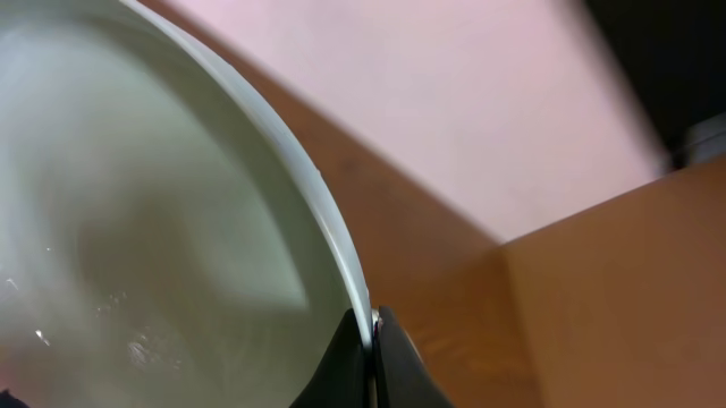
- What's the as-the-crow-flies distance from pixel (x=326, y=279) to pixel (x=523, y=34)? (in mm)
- 558 mm
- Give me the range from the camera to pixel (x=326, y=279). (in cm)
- 10.9 cm
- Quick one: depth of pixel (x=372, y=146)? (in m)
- 0.702 m
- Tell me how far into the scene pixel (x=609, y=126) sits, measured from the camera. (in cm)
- 67.0 cm
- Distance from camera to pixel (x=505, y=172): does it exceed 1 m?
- no
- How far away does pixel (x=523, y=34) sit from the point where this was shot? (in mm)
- 531 mm
